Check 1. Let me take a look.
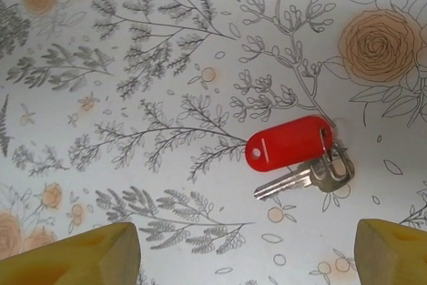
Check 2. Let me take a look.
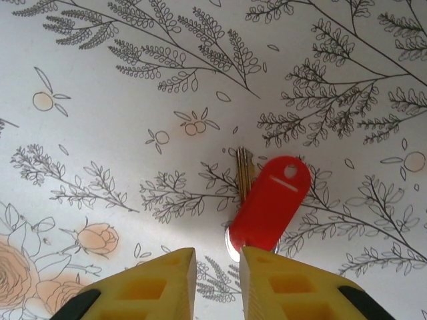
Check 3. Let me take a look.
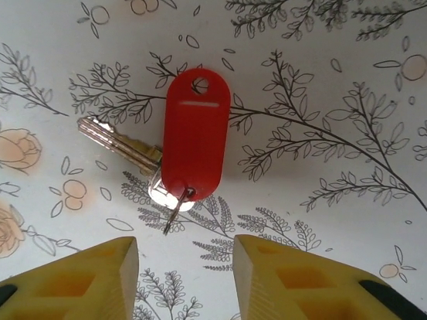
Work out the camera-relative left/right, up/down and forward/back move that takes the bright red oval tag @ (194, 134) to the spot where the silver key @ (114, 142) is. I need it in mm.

Left 29 mm, down 3 mm, forward 4 mm

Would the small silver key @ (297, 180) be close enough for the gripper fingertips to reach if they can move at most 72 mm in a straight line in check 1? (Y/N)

N

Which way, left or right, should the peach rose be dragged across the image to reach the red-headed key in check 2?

Right

